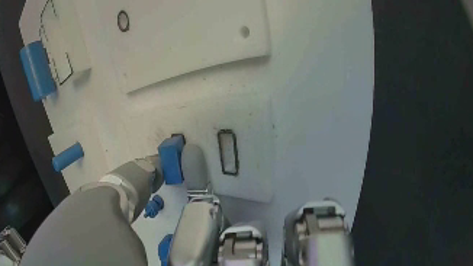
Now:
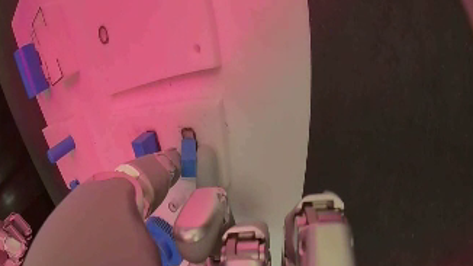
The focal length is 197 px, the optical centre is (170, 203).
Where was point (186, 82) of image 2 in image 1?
[225, 74]
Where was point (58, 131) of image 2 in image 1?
[65, 138]
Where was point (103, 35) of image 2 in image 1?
[123, 22]
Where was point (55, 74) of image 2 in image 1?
[64, 72]
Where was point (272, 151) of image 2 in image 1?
[325, 160]
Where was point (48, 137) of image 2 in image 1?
[54, 144]
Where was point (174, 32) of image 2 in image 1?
[215, 12]
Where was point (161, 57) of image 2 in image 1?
[197, 42]
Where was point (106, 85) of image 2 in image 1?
[124, 80]
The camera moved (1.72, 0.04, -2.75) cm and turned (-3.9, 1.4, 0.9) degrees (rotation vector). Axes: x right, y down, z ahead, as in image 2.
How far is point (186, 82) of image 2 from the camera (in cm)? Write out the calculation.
In image 1: (225, 74)
Lens distortion: too large to triangulate
Depth ≈ 12.6 cm
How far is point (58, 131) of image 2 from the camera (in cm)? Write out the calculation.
In image 1: (65, 138)
Lens distortion: too large to triangulate
Depth ≈ 27.1 cm
